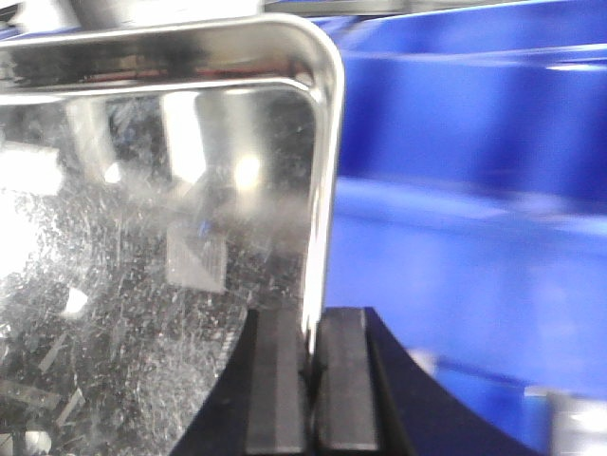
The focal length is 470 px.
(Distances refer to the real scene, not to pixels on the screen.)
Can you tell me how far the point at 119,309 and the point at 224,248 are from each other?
0.043 meters

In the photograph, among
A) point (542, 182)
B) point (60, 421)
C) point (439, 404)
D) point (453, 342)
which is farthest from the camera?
point (542, 182)

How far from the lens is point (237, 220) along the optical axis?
6.77 inches

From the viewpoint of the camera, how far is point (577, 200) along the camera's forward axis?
57.8cm

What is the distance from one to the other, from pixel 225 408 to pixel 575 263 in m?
0.286

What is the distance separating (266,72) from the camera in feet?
0.564

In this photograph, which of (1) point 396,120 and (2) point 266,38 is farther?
(1) point 396,120

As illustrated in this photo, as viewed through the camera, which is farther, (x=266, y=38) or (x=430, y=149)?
(x=430, y=149)

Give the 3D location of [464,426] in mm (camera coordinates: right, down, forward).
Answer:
(24, 32, 70)

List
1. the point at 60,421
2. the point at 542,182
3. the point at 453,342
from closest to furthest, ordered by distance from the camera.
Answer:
the point at 60,421
the point at 453,342
the point at 542,182

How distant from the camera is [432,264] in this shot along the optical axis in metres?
0.346

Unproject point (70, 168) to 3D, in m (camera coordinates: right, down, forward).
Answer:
(-0.092, -0.017, 0.187)

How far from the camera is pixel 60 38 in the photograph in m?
0.198

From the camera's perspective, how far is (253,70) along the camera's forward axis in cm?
17.2

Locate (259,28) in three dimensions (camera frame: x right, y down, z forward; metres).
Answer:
(-0.015, -0.063, 0.162)

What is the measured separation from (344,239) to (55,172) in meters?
0.219

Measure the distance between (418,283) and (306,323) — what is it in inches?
10.48

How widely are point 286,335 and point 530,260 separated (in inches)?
10.23

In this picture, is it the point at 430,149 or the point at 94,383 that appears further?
the point at 430,149

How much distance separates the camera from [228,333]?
160 millimetres

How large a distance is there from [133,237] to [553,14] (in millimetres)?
771

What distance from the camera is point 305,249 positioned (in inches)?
6.70

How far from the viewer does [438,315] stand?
378 millimetres
